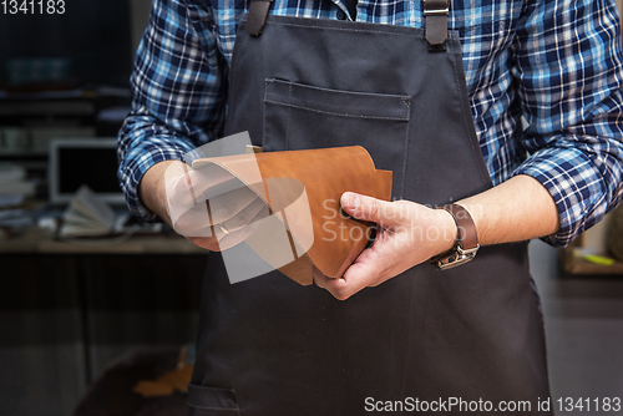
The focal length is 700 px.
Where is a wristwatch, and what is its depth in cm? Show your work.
Pixel: (461, 241)
Edges: (452, 267), (465, 209)
Apparent size = √((465 - 452)² + (267 - 209)²) = 59 px
Real size ≈ 6.3 cm
Distance from the camera = focal length · real size / apparent size = 700 · 6.3 / 59 = 74.7 cm
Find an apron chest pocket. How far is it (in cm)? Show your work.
Pixel: (338, 123)
Edges: (264, 106), (408, 138)
Apparent size = √((408 - 264)² + (138 - 106)²) = 148 px
Real size ≈ 16.5 cm
Distance from the camera = focal length · real size / apparent size = 700 · 16.5 / 148 = 78.0 cm
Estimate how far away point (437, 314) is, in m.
0.84
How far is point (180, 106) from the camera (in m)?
0.90
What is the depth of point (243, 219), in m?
0.70
